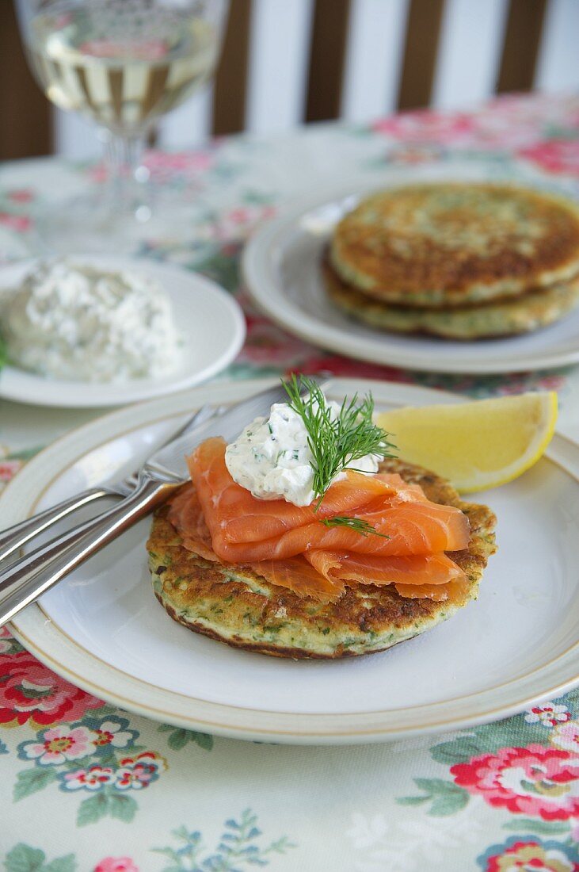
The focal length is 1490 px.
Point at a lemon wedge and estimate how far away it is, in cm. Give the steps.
Location: (475, 437)
Edge pixels: (394, 441), (554, 430)
Size in the image = sqrt((554 - 394)**2 + (441 - 430)**2) = 160 px
Physical size ~ 6.4 cm
Distance from the camera = focal length * physical size / size in the image = 1490 * 6.4 / 160 = 59.6 cm
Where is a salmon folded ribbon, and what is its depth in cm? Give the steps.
Location: (322, 545)
Edge pixels: (171, 508), (463, 548)
Size in the image = sqrt((463 - 171)**2 + (548 - 508)**2) = 295 px
Physical size ~ 10.2 cm
Distance from the camera = focal length * physical size / size in the image = 1490 * 10.2 / 295 = 51.5 cm
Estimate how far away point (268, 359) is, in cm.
71.9
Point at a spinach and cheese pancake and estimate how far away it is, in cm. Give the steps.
Location: (304, 616)
Edge pixels: (160, 602), (481, 574)
Size in the image = sqrt((481 - 160)**2 + (602 - 574)**2) = 322 px
Physical size ~ 10.8 cm
Distance from the camera = focal length * physical size / size in the image = 1490 * 10.8 / 322 = 50.0 cm
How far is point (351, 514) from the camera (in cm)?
52.3
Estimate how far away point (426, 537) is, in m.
0.51
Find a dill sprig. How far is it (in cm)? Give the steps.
Location: (335, 432)
Edge pixels: (293, 374), (354, 468)
Size in the image = sqrt((354 - 293)**2 + (468 - 374)**2) = 112 px
Physical size ~ 4.0 cm
Distance from the camera = focal length * physical size / size in the image = 1490 * 4.0 / 112 = 53.2 cm
